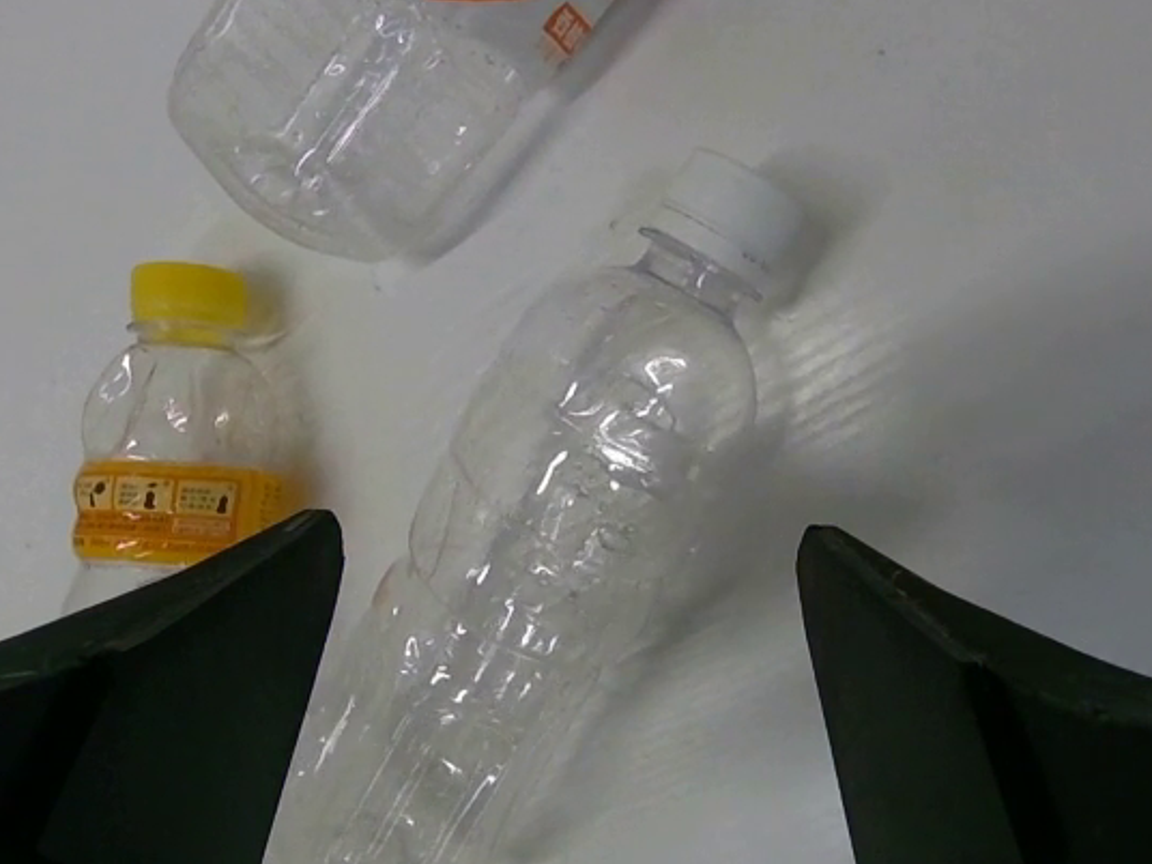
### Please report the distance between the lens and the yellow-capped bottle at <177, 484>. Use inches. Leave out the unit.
9.1

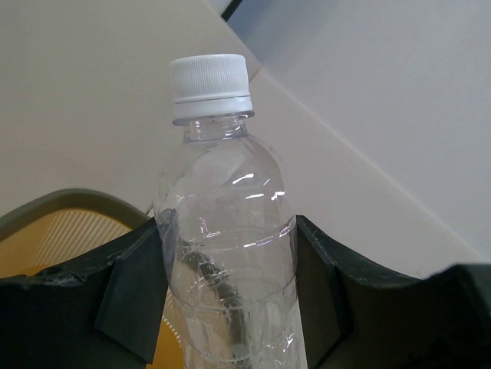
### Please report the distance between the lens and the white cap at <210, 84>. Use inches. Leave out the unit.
4.1

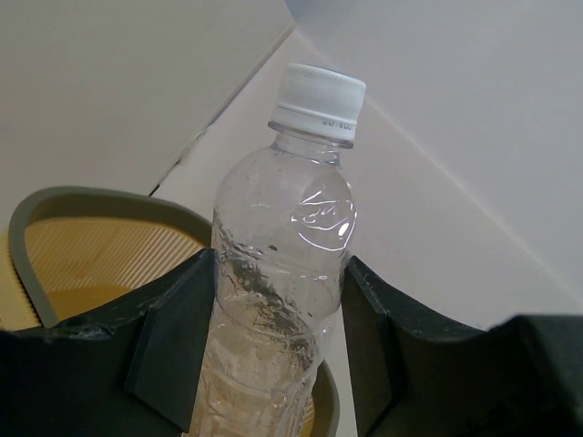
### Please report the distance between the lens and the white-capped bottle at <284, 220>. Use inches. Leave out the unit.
5.1

